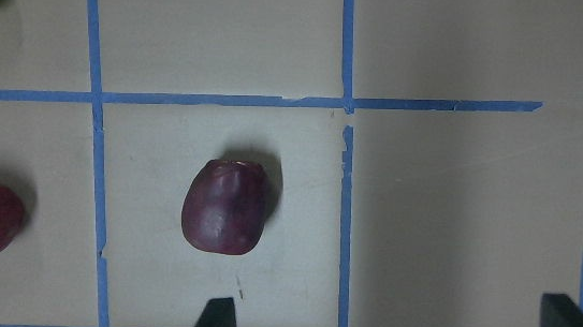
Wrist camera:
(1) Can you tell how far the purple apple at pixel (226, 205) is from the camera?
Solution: 42.6 centimetres
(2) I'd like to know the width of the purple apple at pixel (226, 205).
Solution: 7.1 centimetres
